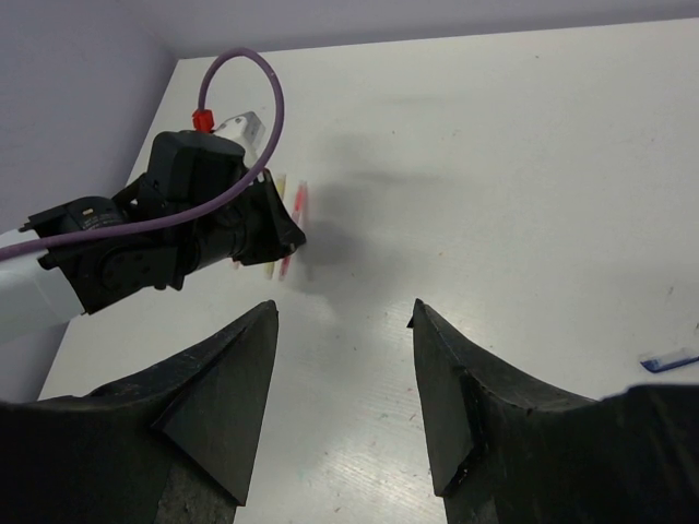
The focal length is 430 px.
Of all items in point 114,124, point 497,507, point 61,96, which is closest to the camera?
point 497,507

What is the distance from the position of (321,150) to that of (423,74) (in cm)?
16.8

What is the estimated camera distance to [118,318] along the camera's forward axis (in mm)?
668

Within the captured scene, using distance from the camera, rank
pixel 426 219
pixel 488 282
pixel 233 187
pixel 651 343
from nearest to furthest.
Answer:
pixel 233 187, pixel 651 343, pixel 488 282, pixel 426 219

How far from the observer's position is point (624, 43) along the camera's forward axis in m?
0.467

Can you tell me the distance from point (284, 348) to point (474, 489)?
1.556 feet

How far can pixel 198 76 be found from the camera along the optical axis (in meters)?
0.771

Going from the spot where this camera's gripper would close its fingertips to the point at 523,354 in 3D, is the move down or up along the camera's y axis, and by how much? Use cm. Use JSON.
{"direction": "down", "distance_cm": 7.3}

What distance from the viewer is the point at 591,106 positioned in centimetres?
46.1

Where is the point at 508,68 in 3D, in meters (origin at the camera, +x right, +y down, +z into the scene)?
(0.182, -0.232, 0.517)

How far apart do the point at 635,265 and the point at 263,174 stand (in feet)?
1.223

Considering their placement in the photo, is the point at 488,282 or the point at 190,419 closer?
the point at 190,419

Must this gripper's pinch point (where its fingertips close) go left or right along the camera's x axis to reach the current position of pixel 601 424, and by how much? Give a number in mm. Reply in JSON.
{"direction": "right", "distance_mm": 27}

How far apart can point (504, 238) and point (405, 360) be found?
6.60 inches

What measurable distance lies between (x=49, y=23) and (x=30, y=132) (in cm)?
17.0

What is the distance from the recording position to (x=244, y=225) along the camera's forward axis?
420 mm

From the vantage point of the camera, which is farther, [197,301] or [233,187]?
[197,301]

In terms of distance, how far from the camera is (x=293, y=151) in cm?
62.0

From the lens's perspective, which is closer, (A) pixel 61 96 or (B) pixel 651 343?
(B) pixel 651 343

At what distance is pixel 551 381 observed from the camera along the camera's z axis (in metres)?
0.399

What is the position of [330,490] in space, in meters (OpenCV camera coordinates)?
(-0.030, 0.245, 0.453)

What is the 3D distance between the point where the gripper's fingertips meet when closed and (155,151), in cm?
26.4

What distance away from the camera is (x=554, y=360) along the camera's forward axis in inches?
15.85

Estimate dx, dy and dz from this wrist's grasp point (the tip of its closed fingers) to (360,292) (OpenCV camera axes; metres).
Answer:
(0.008, 0.019, 0.358)

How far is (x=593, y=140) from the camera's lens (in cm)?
44.9

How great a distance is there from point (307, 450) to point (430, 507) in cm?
14.6

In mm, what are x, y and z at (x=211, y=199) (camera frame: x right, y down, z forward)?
(-122, -51, 357)
